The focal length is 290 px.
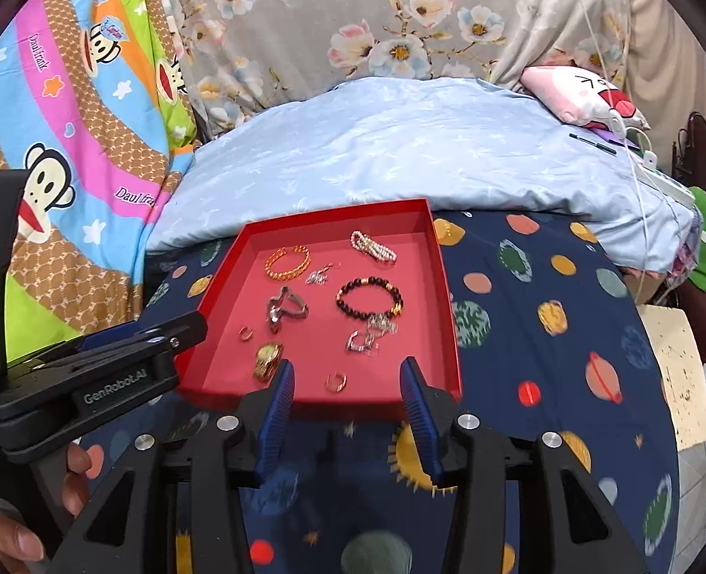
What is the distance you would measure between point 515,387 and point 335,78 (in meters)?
1.12

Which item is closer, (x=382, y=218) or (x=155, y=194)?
(x=382, y=218)

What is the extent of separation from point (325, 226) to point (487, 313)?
0.22 meters

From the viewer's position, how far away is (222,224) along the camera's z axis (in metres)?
0.42

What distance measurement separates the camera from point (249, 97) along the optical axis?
93.1 cm

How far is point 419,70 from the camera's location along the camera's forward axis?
2.737 ft

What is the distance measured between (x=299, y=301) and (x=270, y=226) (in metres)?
0.13

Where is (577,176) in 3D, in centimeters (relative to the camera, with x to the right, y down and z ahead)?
(38.3, -19.1, 35.9)

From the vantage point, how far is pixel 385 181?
405mm

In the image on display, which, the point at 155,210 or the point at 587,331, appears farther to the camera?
the point at 155,210

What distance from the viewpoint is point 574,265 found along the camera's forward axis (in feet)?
0.90

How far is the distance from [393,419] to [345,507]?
3.04 inches

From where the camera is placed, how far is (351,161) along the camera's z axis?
0.48m

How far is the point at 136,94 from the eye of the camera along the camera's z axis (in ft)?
1.69

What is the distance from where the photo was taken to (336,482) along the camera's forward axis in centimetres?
18.0

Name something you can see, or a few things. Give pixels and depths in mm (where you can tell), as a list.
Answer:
- pearl bracelet (374, 247)
- gold bangle (288, 263)
- gold watch (267, 353): 255 mm
- silver watch (285, 306): 314 mm
- dark bead bracelet (370, 298)
- red tray (444, 299)

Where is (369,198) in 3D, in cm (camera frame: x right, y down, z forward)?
(2.3, -11.8, 37.6)
